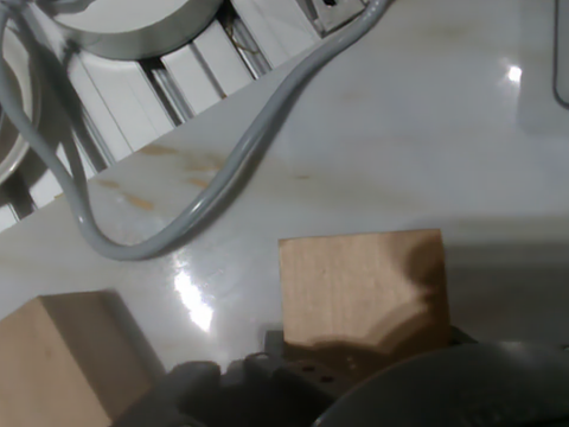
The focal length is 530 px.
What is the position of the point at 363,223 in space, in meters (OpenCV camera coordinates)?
(0.037, 0.005, 0.253)

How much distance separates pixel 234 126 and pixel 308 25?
6.3cm

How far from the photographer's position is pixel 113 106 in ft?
0.875

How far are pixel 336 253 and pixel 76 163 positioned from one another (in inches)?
6.33

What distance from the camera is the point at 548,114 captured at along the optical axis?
25.6 centimetres

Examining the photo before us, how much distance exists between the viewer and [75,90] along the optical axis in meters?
0.269

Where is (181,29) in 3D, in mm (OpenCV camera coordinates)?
(-49, -87, 254)

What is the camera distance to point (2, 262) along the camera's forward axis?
0.258 m

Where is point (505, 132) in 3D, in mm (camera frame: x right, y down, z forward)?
(103, -38, 256)

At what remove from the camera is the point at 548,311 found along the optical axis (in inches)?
9.66

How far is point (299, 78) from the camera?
25.7 centimetres

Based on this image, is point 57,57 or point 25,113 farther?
point 57,57

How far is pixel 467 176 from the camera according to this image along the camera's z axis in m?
0.254

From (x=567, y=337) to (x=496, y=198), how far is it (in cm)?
6.9

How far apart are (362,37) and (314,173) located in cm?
7.1

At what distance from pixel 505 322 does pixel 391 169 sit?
0.281 ft

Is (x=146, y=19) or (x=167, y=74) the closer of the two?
(x=146, y=19)

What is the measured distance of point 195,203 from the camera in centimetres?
23.4

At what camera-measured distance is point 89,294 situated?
9.50 inches

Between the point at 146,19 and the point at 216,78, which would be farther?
the point at 216,78

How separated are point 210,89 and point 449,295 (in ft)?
0.495
